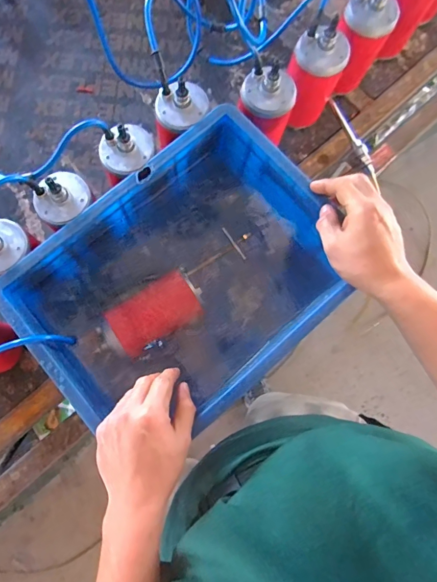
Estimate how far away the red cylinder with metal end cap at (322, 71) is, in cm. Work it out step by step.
Edges: (337, 23), (287, 123)
Physical size ~ 17.4 cm
Apparent size = sqrt((337 - 287)**2 + (123 - 23)**2) = 112 px
Focal length ~ 390 px
Depth = focal length * physical size / apparent size = 390 * 17.4 / 112 = 60.6 cm
